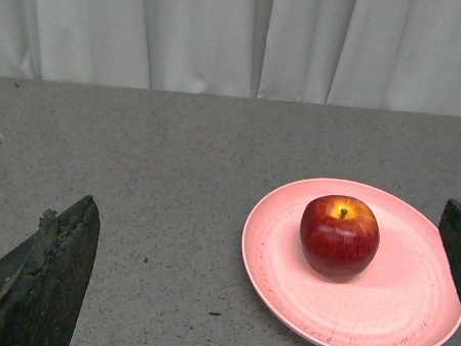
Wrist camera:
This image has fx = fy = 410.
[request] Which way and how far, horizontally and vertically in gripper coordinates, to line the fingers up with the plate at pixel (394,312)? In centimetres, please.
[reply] right: 15.1 cm, down: 27.8 cm
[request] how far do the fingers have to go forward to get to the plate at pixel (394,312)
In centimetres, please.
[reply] 17.7 cm
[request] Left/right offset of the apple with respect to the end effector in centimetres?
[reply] right: 9.5 cm
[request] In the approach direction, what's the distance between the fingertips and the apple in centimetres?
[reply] 21.1 cm
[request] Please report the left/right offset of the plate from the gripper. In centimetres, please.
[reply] right: 15.1 cm
